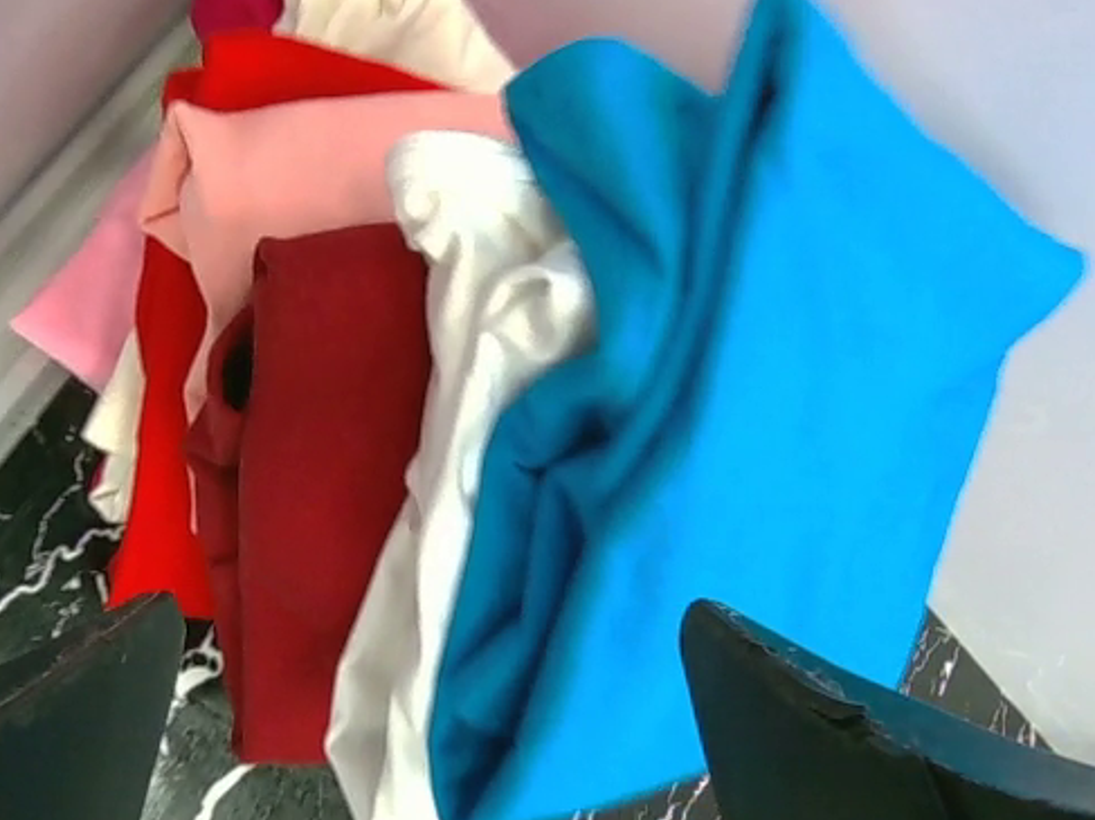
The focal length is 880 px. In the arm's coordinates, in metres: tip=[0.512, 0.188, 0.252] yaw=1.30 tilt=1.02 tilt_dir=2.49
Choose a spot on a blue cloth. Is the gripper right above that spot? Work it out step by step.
Blue cloth: at (815, 288)
Going straight down, the gripper lands at: (154, 582)
Error right in the image ≈ 0.096 m
Error up in the image ≈ 0.073 m
Image right, in the arm's axes = (cos(yaw), sin(yaw)) = (cos(1.30), sin(1.30)) = (0.267, 0.964)
Image up, in the arm's axes = (-sin(yaw), cos(yaw)) = (-0.964, 0.267)
Move = error right · image right + error up · image up = 0.096 · (0.267, 0.964) + 0.073 · (-0.964, 0.267) = (-0.045, 0.112) m
Goal = tip + move = (0.512, 0.188) + (-0.045, 0.112) = (0.467, 0.300) m
Length of the move = √((-0.045)² + 0.112²) = 0.121 m
Lined up (within 0.02 m)? 0.121 ≥ 0.02, so no
